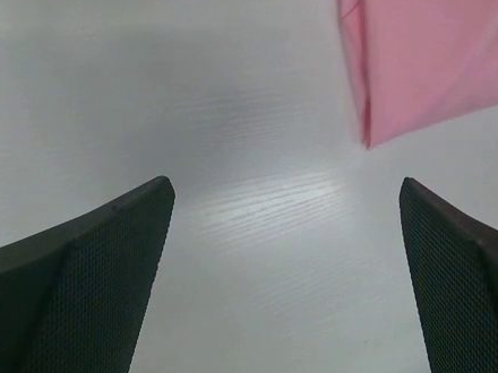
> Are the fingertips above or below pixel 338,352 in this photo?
above
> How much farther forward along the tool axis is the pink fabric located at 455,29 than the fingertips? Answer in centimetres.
19.1
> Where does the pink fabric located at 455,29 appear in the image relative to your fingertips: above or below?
above
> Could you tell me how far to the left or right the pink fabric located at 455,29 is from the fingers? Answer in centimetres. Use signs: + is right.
+12.0
